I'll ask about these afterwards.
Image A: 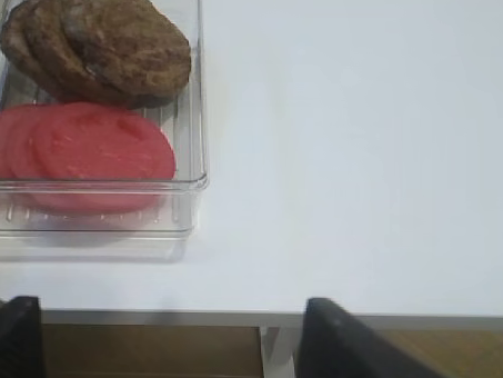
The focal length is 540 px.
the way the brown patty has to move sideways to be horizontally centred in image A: right.
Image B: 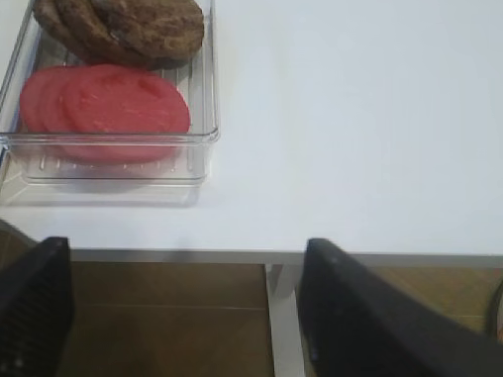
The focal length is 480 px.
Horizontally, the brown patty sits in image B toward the left.
